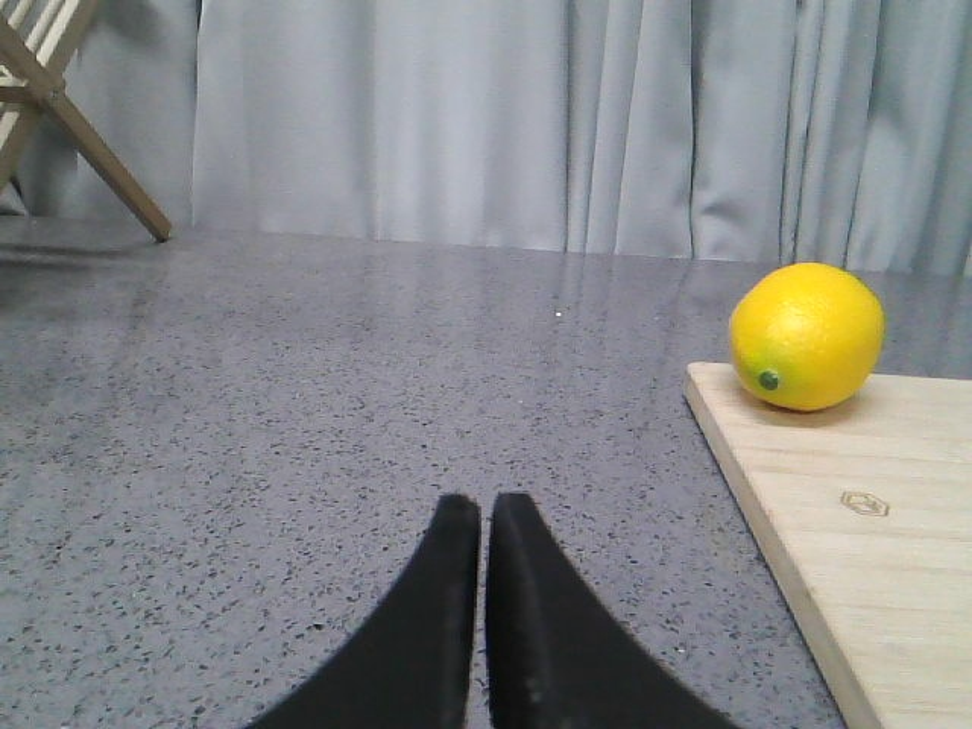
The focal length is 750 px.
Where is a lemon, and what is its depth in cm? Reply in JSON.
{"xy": [808, 327], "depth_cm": 33.6}
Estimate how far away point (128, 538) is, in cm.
27.6
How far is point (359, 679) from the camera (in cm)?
6.8
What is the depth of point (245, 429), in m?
0.359
